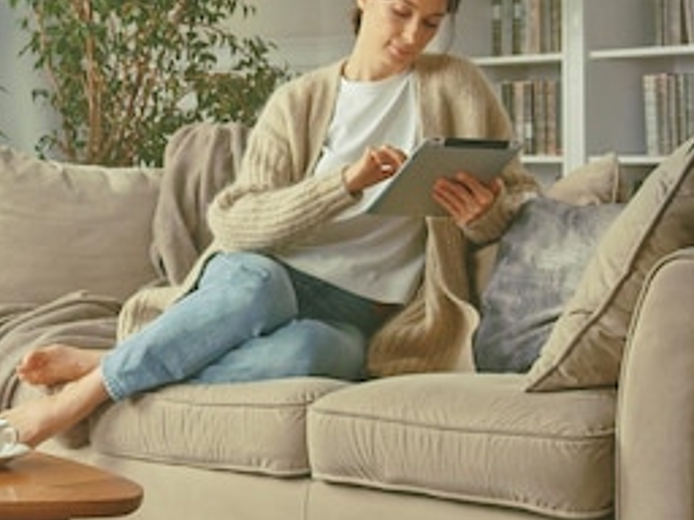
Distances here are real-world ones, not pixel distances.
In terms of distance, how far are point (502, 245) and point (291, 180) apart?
441mm

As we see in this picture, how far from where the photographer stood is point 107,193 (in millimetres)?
3759

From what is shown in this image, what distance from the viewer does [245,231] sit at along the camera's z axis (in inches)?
129

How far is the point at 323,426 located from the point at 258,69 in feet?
9.15

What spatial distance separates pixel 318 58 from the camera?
606cm

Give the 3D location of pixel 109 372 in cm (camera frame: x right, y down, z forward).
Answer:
(-37, 18, 312)

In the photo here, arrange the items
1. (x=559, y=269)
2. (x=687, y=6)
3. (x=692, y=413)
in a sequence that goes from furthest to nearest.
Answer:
1. (x=687, y=6)
2. (x=559, y=269)
3. (x=692, y=413)

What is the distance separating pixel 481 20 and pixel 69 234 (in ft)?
7.31

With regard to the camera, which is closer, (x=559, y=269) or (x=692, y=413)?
(x=692, y=413)

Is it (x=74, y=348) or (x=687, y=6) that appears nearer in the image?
(x=74, y=348)

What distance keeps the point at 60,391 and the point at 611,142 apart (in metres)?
2.42

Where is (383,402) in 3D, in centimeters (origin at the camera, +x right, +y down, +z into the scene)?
(5, 19, 277)

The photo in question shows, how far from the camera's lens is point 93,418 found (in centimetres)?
322

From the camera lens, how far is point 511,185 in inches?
128

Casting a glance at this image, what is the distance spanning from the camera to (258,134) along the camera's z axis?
3.45 metres

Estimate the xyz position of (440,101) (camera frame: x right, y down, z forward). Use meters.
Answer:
(0.16, -0.27, 3.38)

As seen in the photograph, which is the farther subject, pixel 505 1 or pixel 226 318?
pixel 505 1

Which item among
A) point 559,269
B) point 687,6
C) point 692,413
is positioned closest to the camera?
point 692,413

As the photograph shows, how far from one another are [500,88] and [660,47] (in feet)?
2.21

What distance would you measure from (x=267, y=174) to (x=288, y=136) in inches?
3.1

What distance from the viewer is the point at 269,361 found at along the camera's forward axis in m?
3.10

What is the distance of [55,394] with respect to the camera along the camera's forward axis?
3.21 metres

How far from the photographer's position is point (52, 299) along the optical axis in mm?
3658
